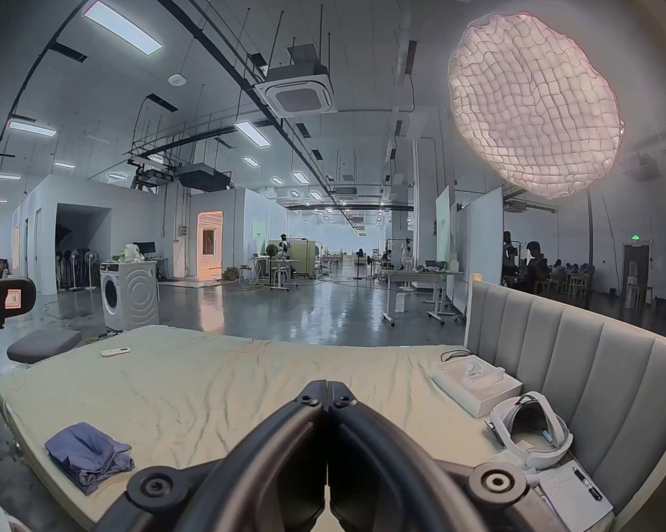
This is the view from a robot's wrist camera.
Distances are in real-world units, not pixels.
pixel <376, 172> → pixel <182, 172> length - 6.14 m
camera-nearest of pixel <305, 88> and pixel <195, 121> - pixel <305, 88>
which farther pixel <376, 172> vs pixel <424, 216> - pixel <376, 172>
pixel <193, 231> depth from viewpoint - 7.18 m
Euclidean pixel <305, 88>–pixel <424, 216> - 4.14 m
